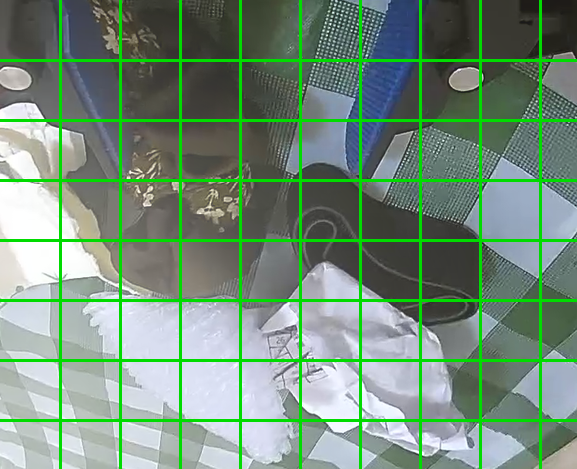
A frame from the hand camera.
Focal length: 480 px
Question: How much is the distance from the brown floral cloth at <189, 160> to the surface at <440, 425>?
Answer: 4.4 inches.

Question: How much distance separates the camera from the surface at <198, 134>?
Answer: 4.3 inches.

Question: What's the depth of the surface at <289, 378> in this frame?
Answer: 5.8 inches.

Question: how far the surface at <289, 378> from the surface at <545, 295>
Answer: 3.7 inches.

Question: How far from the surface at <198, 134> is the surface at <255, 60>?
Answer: 1.3 inches.

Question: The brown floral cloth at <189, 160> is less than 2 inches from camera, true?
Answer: No.

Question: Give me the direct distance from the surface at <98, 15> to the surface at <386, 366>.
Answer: 5.0 inches.

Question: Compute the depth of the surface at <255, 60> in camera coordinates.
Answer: 5.0 inches.

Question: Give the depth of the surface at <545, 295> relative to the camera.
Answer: 5.8 inches.

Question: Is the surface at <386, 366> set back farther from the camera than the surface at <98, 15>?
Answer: Yes.

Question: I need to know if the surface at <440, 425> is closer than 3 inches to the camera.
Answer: No.

